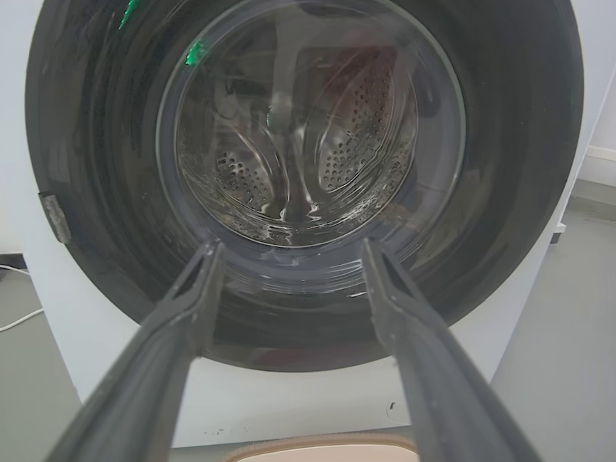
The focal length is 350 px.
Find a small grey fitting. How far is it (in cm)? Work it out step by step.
Pixel: (54, 217)
Edge pixels: (45, 191), (67, 244)
Apparent span = √((67 − 45)² + (244 − 191)²) = 57 px
True span ≈ 5.0 cm
Distance from the camera = focal length × true span ÷ apparent span = 350 × 5.0 ÷ 57 = 30.7 cm
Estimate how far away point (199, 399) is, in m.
0.49
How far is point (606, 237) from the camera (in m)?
1.24
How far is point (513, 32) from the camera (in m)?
0.28
